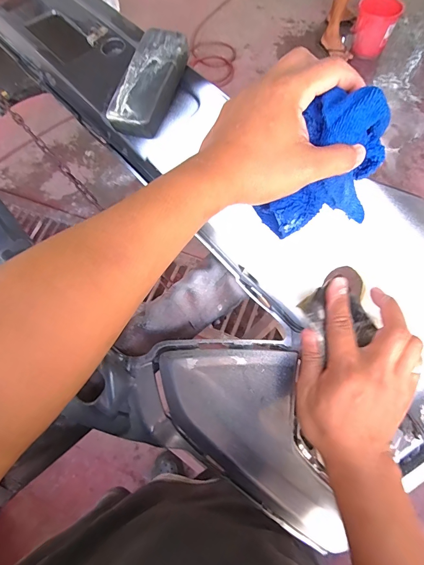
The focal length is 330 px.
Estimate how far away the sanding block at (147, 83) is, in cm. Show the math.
Edge pixels: (175, 31), (125, 134)
Physical size ≈ 11.5 cm
Size in pixels = √((175 - 125)² + (134 - 31)²) = 114 px
Distance = focal length × physical size / size in pixels = 330 × 11.5 / 114 = 33.3 cm
